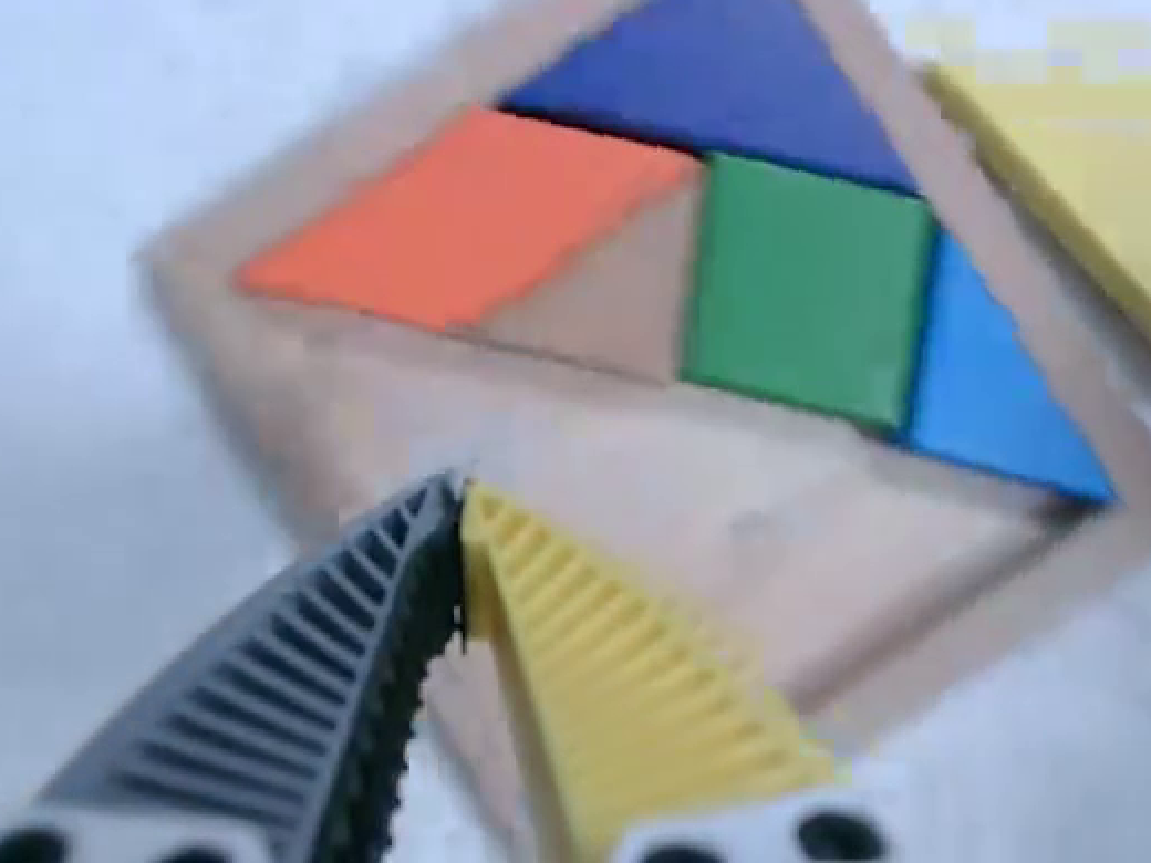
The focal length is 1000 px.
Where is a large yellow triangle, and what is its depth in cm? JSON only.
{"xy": [1114, 200], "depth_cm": 15.9}
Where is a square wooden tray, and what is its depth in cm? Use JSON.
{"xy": [738, 534], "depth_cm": 16.1}
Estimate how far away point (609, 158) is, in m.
0.155
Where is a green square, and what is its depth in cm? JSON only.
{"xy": [804, 290], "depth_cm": 15.4}
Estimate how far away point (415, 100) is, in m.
0.156
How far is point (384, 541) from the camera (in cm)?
11.3
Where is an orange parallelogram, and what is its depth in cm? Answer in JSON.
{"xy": [461, 220], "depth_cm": 15.5}
